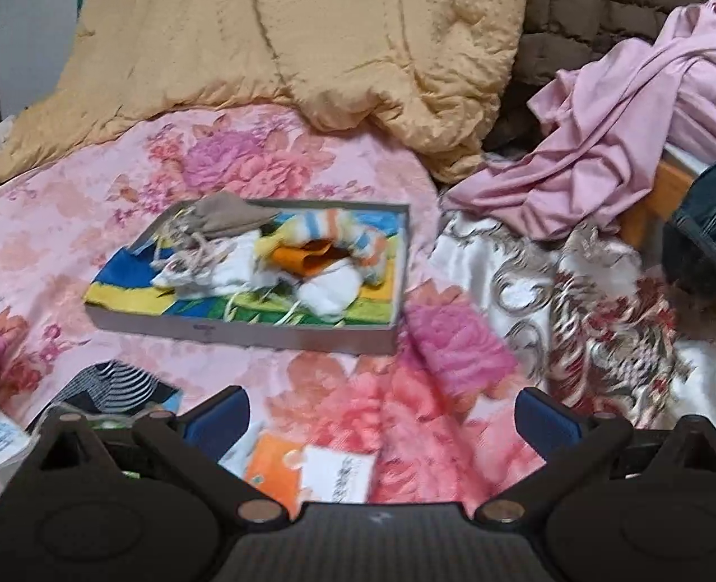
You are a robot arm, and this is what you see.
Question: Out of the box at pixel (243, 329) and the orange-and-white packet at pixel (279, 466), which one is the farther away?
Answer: box

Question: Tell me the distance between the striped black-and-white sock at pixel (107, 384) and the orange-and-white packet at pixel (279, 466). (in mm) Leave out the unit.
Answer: 192

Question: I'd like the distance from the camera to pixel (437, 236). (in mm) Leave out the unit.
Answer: 521

